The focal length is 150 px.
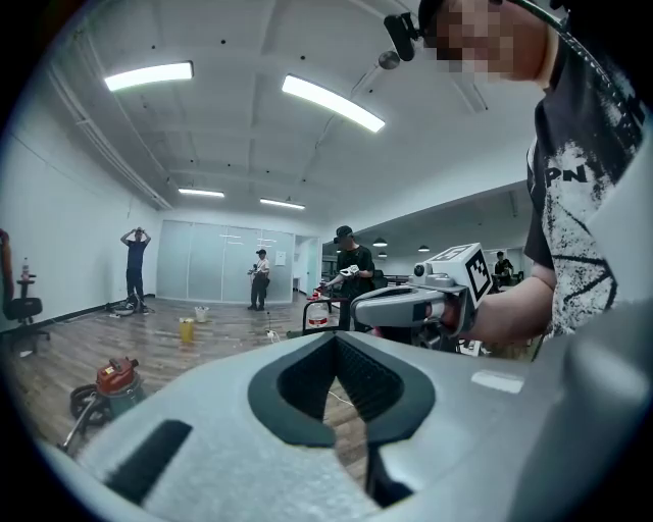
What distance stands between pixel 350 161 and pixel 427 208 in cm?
228.1

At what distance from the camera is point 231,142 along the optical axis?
2.70 meters

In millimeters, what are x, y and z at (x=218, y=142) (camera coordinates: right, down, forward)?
(-2586, -2655, 2612)

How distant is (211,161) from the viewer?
3159mm

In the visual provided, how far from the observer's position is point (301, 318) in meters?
3.52

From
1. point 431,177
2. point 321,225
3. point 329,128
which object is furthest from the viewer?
point 321,225

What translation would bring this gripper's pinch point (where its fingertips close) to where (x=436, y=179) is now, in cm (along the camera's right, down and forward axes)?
(169.4, -130.2, 196.3)

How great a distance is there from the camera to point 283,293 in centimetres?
509.7

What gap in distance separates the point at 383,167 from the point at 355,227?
168.3cm

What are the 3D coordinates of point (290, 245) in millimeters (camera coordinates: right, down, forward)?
(-1439, -416, 5371)

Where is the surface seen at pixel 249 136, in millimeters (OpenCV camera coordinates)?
(-1716, -2553, 2547)

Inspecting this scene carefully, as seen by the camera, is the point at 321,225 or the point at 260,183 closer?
the point at 260,183

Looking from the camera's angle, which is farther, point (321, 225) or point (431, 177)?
point (321, 225)

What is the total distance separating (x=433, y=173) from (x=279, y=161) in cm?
354.4

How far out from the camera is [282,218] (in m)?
5.27

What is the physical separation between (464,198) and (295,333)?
125.39 inches

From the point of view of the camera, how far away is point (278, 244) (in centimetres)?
516.0

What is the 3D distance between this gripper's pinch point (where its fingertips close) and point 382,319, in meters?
0.06

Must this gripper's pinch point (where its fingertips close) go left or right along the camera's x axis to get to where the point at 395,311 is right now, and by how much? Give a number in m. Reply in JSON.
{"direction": "right", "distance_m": 0.057}

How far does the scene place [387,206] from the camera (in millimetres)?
3123

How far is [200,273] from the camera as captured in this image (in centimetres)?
390.2

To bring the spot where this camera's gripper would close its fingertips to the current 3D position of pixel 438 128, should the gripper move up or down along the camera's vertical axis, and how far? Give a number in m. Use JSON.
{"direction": "up", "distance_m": 2.170}

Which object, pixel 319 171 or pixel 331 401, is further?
pixel 319 171

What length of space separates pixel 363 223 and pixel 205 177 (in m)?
4.85

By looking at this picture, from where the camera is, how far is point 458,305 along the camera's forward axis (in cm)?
14.3

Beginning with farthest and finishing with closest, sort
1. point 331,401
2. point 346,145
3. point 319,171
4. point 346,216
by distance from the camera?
point 346,216 > point 319,171 > point 346,145 > point 331,401

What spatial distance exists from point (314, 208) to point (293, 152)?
267.0 cm
